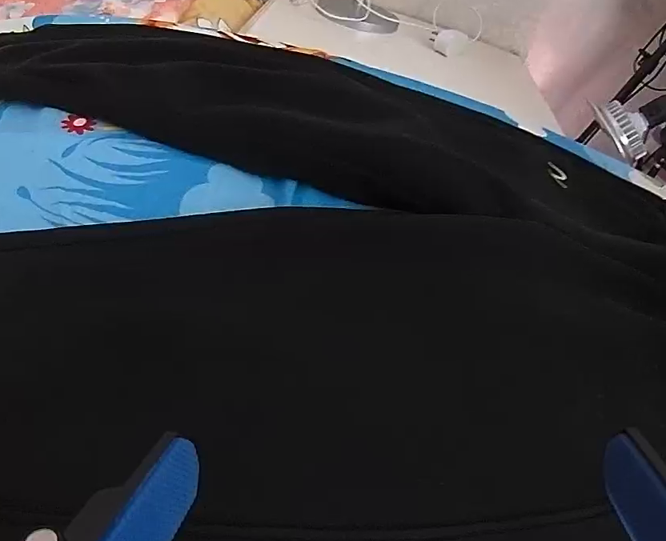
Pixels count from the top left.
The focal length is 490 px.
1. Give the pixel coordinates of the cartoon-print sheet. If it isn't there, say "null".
(30,171)
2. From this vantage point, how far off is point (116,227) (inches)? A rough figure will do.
Relative to the camera, point (116,227) sits at a depth of 11 in.
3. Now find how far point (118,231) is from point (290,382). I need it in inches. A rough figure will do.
Measured point to point, point (290,382) and point (118,231) are 6 in apart.
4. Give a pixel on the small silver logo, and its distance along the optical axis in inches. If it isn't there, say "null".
(556,174), 19 in
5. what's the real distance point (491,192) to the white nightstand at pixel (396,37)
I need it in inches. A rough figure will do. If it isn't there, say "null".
Measured in 3D, the distance from point (491,192) to the white nightstand at pixel (396,37) is 21 in.
